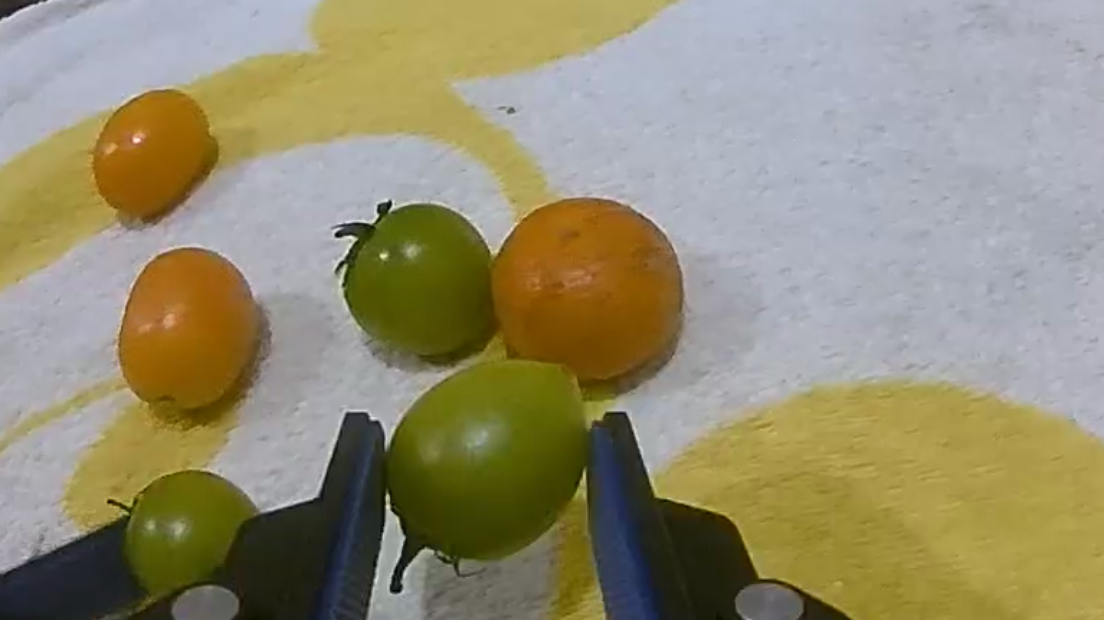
Does the orange fruit at (587, 274) surpass 0.7 inches in width?

yes

